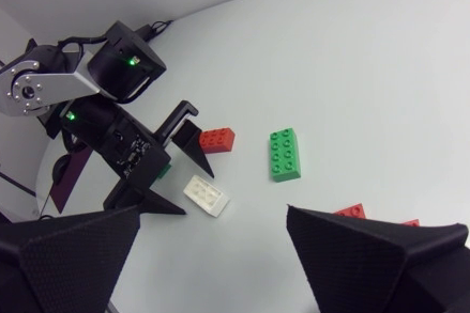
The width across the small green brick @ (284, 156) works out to 3.4 cm.
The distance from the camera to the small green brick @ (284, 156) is 28.4 cm.
